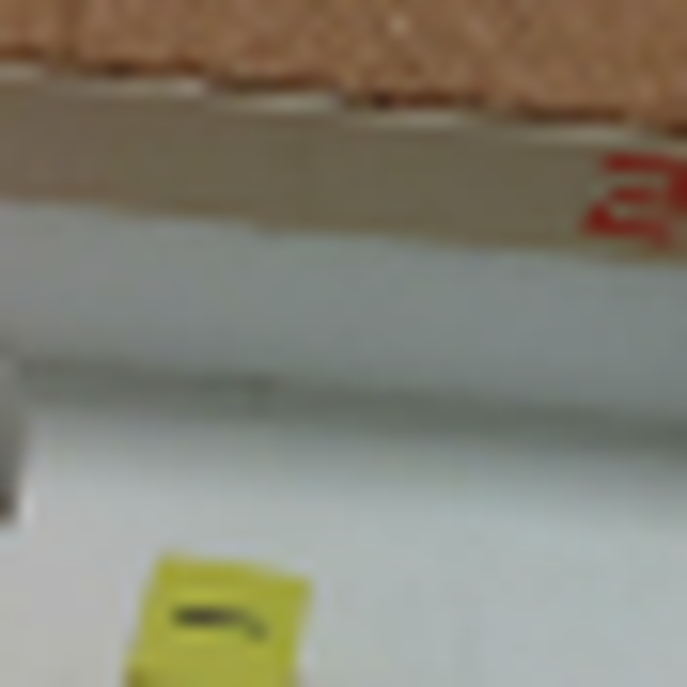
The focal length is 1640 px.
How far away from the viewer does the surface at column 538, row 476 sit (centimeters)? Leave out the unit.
44.1

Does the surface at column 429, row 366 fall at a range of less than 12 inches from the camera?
No.

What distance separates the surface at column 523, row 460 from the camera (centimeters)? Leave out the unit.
44.5

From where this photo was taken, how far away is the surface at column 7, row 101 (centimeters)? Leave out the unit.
37.3

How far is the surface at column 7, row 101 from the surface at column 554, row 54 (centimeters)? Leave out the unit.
12.5

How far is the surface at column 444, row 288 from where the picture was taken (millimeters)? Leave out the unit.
430

